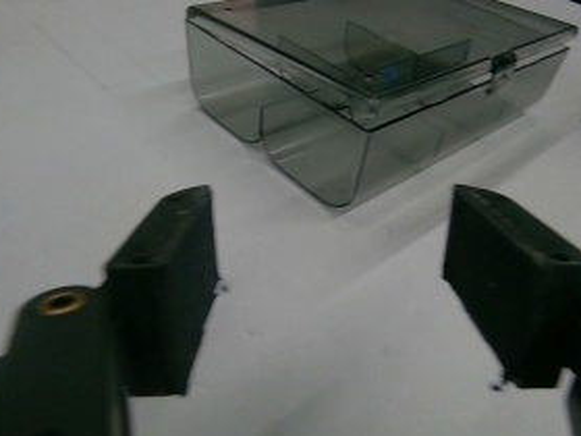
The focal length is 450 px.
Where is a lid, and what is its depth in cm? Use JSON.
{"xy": [380, 57], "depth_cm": 29.5}
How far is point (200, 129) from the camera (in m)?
0.23
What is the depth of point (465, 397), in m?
0.15
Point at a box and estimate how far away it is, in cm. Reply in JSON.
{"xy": [301, 65], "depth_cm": 18.0}
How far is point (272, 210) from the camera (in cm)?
19.8
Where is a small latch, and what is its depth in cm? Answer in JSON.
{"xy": [503, 67], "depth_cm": 21.1}
